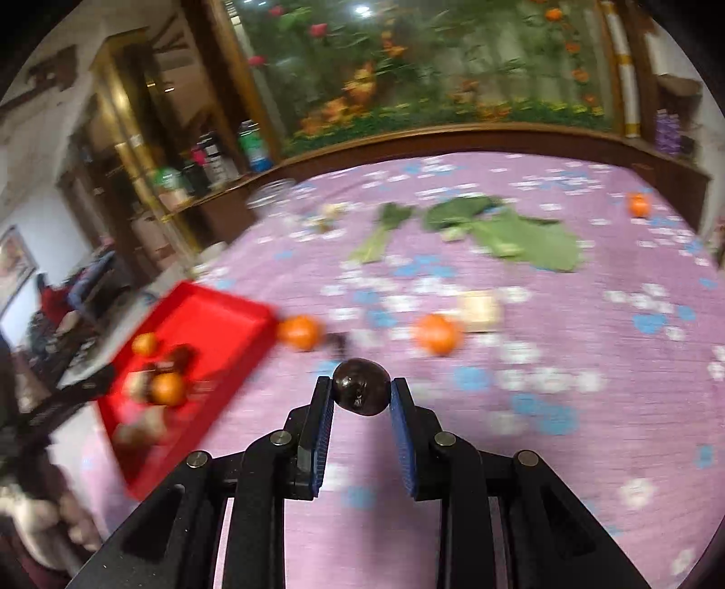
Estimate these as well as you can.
Checking pixel [321, 263] against the purple flowered cloth @ [566, 362], the one with less depth is the purple flowered cloth @ [566, 362].
The pale block @ [481, 310] appears at a camera distance of 7.6 inches.
The distance between the lens and pixel [276, 139] is 50.2 inches.
The camera sees pixel [173, 284] at a depth of 98.8 inches.
Pixel [316, 228] sits 16.9 inches from the camera.
